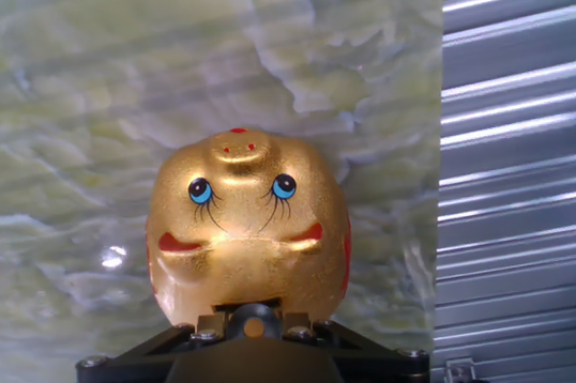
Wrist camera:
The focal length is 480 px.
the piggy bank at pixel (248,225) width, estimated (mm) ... 117
